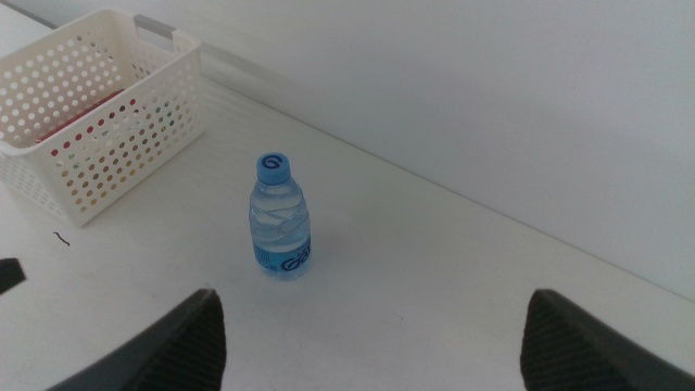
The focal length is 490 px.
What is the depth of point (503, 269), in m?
0.592
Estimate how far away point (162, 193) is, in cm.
65.0
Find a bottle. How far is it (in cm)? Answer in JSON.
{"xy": [278, 213], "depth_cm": 48.8}
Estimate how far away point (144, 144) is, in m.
0.631
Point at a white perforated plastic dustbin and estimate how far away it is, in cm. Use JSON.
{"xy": [100, 118], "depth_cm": 54.2}
